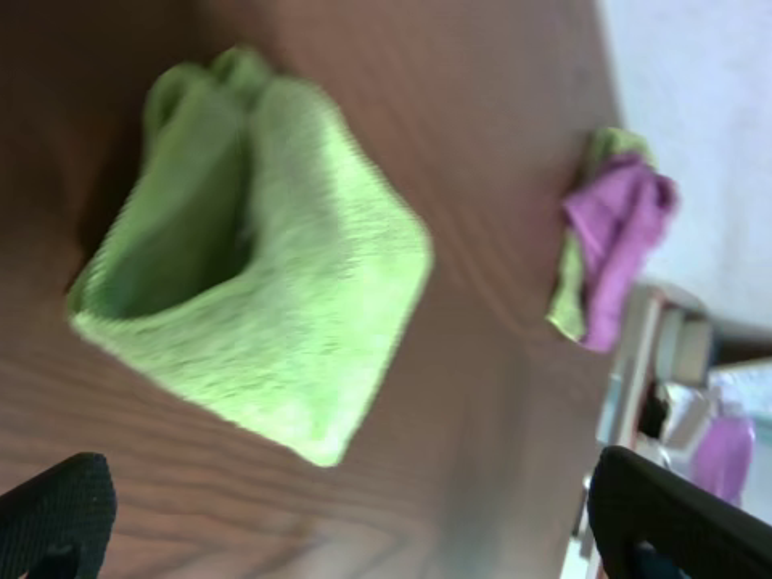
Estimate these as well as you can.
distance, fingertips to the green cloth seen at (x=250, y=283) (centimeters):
6
